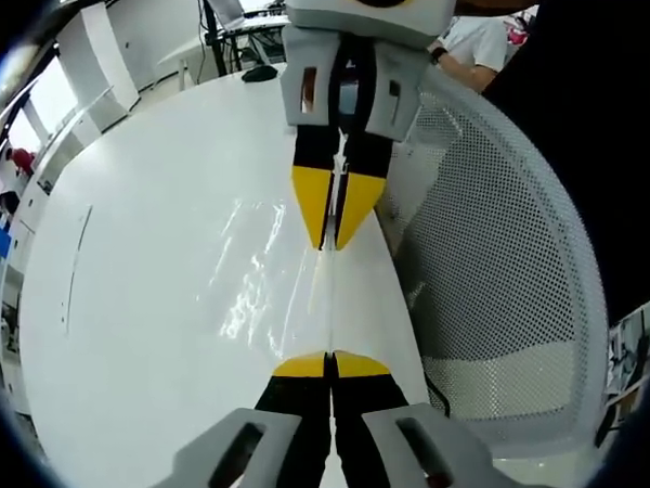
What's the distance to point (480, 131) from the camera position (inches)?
7 inches

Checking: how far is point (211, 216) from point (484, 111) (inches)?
14 inches

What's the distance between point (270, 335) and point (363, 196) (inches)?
7 inches

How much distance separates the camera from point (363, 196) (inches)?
5 inches

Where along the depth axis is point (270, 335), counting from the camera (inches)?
8 inches

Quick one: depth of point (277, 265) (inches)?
10 inches

